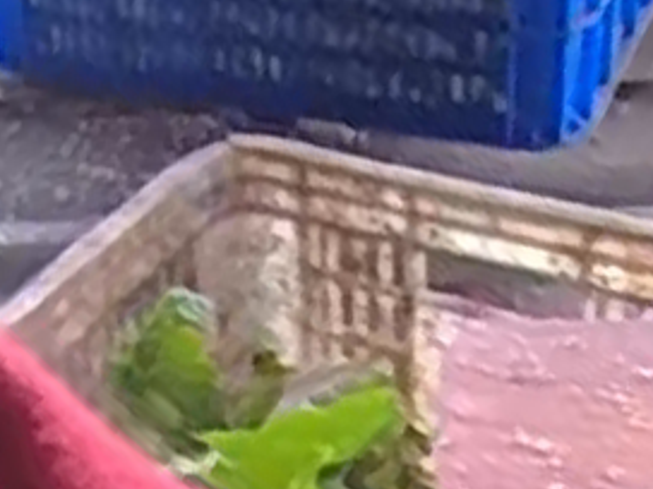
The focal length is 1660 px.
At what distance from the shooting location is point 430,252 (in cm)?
87.5

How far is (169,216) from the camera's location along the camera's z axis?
87.7 cm

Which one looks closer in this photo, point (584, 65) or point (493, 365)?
point (493, 365)

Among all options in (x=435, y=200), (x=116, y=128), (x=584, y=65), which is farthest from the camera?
(x=116, y=128)

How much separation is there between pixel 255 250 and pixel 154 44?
0.373 metres

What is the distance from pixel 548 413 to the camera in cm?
57.6

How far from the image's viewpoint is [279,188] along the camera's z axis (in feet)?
2.952

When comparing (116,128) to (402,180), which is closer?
(402,180)

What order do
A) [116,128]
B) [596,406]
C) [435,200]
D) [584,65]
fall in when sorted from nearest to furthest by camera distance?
1. [596,406]
2. [435,200]
3. [584,65]
4. [116,128]

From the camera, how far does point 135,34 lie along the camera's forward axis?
4.146 feet

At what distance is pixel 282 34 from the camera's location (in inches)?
48.29

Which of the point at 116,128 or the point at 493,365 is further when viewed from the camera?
the point at 116,128

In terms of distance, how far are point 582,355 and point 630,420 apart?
4.9 centimetres

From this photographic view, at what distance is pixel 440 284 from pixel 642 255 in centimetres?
11.6

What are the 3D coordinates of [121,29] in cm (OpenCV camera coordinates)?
(-15.8, -16.6, 126.6)

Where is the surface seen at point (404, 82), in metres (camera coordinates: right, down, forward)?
(0.058, -0.120, 1.223)

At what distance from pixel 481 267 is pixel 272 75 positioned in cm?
42.3

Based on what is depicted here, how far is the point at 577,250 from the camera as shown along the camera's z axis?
2.729ft

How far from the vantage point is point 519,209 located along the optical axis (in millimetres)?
836

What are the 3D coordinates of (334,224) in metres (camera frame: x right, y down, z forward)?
(0.004, -0.011, 0.896)

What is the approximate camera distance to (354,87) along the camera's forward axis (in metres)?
1.233

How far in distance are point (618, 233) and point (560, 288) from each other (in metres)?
0.051

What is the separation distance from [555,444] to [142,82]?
0.767 metres
